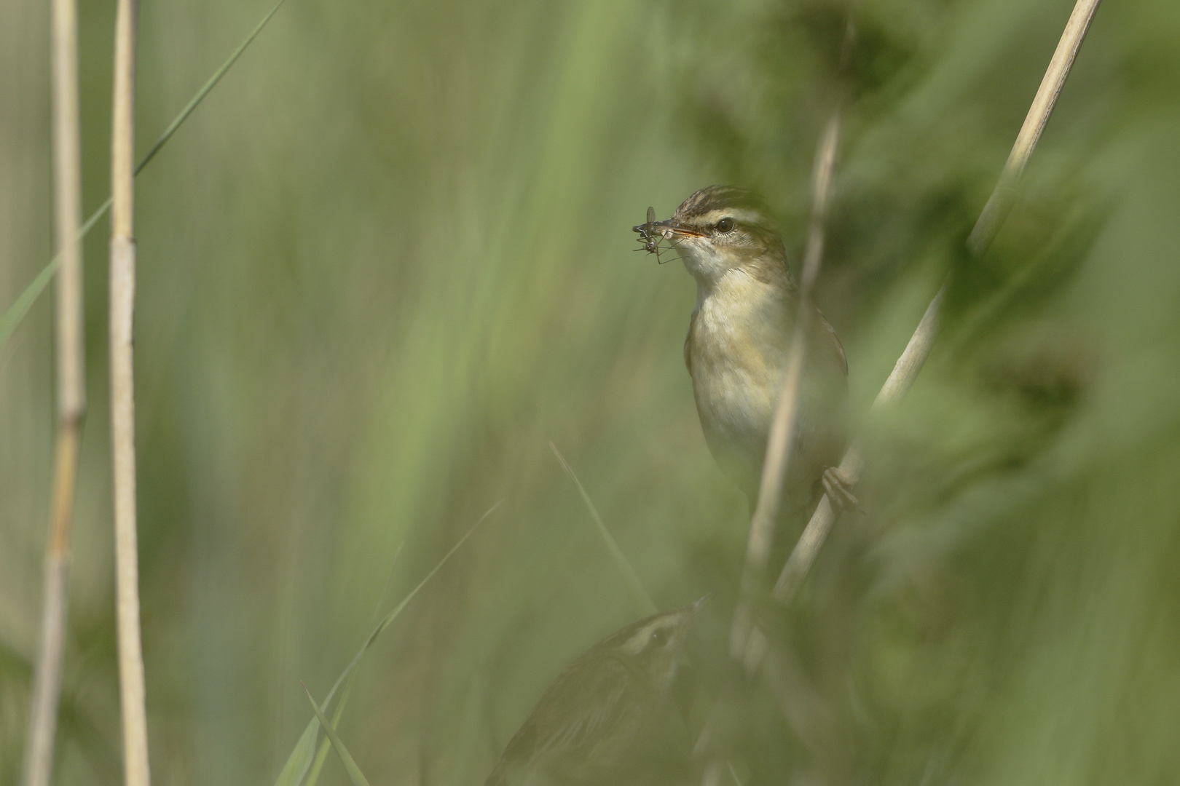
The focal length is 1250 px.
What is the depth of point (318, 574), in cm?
45.6
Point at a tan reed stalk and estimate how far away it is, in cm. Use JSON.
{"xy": [786, 402], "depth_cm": 34.2}
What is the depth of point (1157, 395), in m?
0.36
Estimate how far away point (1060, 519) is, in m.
0.34
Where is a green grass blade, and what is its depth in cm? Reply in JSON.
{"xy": [611, 544], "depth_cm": 32.3}
